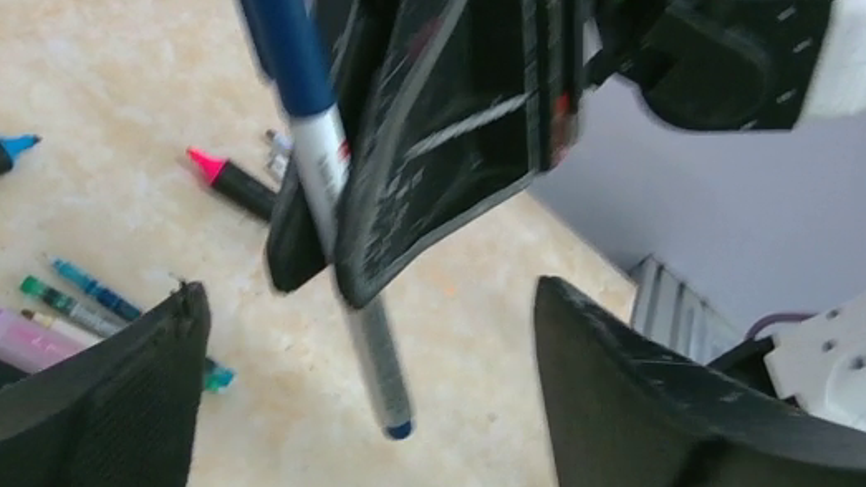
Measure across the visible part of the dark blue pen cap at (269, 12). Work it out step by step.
Actual size ≈ 1.1 cm
Opposite edges: (246, 19), (305, 2)
Size in the image = sqrt((305 - 246)^2 + (19 - 2)^2) = 61 px
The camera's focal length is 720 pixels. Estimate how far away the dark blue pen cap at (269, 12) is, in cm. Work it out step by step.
Distance = focal length * actual size / size in the image = 720 * 1.1 / 61 = 13.0 cm
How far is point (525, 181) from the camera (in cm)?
19.8
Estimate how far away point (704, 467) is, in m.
0.070
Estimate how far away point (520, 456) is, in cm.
48.6
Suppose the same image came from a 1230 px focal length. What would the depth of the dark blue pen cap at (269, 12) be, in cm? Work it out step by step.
Distance = focal length * actual size / size in the image = 1230 * 1.1 / 61 = 22.2 cm
